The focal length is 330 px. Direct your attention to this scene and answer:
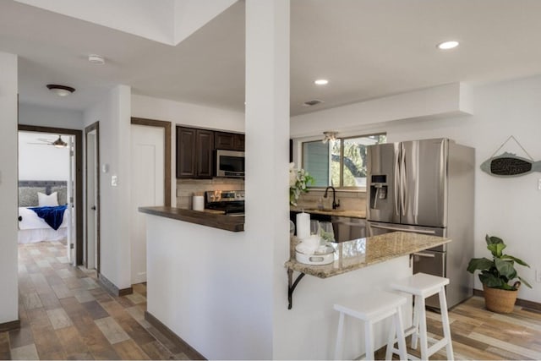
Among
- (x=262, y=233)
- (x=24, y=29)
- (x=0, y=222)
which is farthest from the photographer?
(x=0, y=222)

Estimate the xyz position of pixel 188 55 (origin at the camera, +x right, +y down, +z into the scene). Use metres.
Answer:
(-0.71, -1.08, 2.83)

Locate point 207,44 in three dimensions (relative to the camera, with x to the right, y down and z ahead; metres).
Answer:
(-0.49, -1.07, 2.57)

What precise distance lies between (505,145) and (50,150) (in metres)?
9.83

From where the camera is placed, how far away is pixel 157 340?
2666 millimetres

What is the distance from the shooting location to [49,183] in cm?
848

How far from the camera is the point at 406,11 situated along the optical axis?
6.96 feet

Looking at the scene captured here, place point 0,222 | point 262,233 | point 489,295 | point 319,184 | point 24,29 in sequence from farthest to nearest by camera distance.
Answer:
point 319,184 → point 489,295 → point 0,222 → point 24,29 → point 262,233

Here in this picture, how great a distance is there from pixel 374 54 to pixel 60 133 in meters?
4.51

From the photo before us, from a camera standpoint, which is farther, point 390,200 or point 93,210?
point 93,210

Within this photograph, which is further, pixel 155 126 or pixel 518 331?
pixel 155 126

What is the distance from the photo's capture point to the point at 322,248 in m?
1.70

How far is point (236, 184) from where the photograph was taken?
5.59 meters

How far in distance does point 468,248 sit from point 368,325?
2.65m

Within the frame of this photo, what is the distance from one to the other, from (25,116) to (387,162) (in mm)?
4833

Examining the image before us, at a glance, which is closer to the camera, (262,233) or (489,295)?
(262,233)

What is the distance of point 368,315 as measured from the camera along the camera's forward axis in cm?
172

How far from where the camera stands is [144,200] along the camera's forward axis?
4281 millimetres

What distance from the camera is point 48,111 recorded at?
15.6 ft

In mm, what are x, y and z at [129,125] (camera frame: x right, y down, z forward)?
(-1644, -642, 3840)

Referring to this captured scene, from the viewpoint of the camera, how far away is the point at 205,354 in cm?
227

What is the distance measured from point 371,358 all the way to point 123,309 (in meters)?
2.63

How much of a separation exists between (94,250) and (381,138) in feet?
15.0
